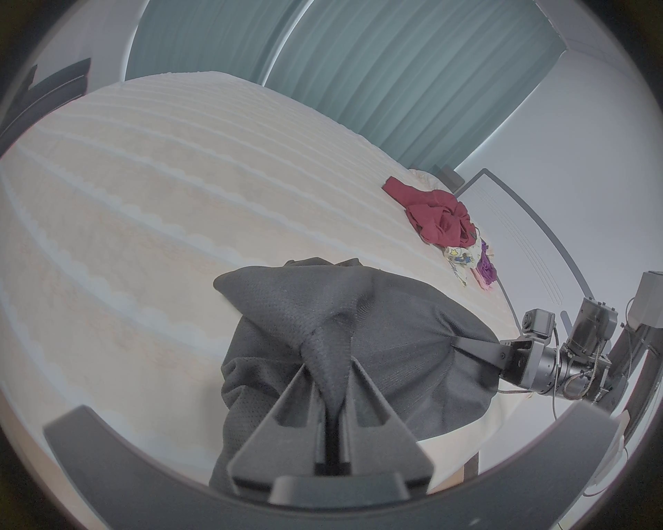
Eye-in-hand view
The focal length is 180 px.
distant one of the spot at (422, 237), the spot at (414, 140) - The spot at (414, 140)
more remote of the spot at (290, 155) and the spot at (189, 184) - The spot at (290, 155)
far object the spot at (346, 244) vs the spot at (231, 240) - The spot at (346, 244)
